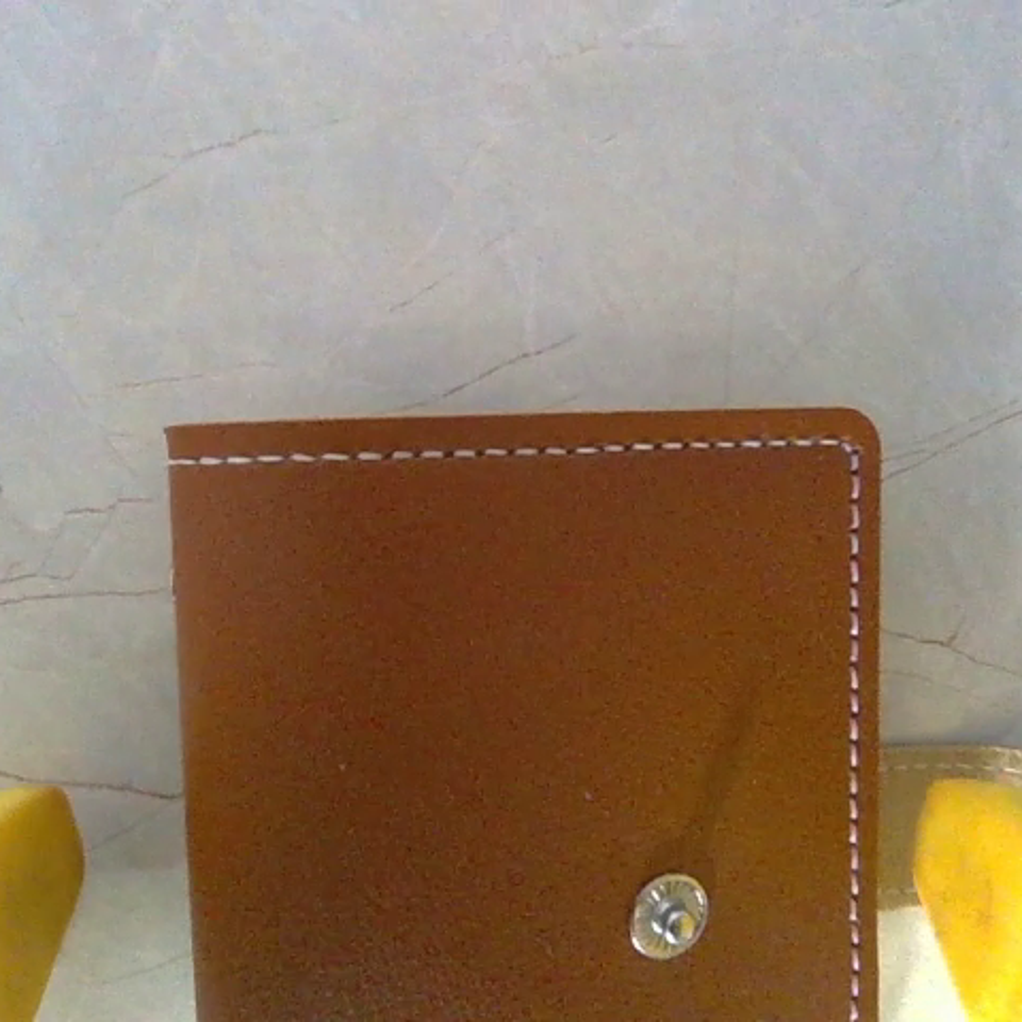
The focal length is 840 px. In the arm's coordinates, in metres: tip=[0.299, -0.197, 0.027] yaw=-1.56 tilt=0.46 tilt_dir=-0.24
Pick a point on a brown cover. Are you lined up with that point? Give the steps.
Brown cover: pixel (516, 669)
Where the gripper would land: (495, 830)
Error right in the picture ≈ 0.001 m
Error up in the picture ≈ 0.020 m
Picture right, in the arm's axes = (cos(yaw), sin(yaw)) = (cos(-1.56), sin(-1.56)) = (0.011, -1.000)
Picture up, in the arm's axes = (-sin(yaw), cos(yaw)) = (1.000, 0.011)
Move = error right × picture right + error up × picture up = 0.001 × (0.011, -1.000) + 0.020 × (1.000, 0.011) = (0.020, -0.001) m
Target = tip + move = (0.299, -0.197) + (0.020, -0.001) = (0.319, -0.198) m
Distance to move = √(0.020² + (-0.001)²) = 0.02002 m
Lined up (within 0.02 m)? 0.02002 ≥ 0.02, so no
